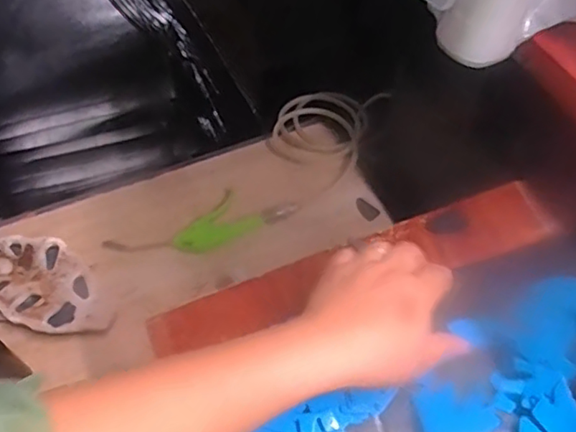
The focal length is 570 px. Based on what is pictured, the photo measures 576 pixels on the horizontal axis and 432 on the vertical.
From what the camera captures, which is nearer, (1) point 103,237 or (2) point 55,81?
(1) point 103,237

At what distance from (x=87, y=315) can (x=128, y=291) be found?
0.229ft

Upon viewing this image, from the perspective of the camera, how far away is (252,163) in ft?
3.00

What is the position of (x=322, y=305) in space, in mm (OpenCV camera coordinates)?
(22, 58, 374)

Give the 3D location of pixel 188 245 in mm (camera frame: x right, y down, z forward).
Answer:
(-144, 43, 812)

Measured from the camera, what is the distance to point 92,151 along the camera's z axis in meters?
1.03

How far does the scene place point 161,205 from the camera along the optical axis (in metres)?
0.86

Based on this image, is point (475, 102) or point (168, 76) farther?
point (168, 76)

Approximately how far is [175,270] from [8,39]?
0.58 meters

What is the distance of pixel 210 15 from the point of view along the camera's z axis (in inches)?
62.55

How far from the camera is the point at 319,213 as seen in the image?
82.5 cm

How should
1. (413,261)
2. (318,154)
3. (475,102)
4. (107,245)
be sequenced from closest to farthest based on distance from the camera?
(413,261) → (475,102) → (107,245) → (318,154)

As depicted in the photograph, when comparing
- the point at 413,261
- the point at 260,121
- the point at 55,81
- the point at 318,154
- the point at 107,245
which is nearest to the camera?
the point at 413,261

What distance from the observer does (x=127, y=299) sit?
753 millimetres

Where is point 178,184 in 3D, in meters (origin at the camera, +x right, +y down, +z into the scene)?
(-0.171, -0.049, 0.883)

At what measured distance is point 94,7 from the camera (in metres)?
1.12

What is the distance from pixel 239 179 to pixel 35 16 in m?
0.55

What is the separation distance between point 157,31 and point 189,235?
43.3cm

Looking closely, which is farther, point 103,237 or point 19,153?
point 19,153

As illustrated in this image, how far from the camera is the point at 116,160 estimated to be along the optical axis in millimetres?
1050

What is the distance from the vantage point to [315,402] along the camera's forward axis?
40.8cm

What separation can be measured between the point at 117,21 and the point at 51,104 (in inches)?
8.16

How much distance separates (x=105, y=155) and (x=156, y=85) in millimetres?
160
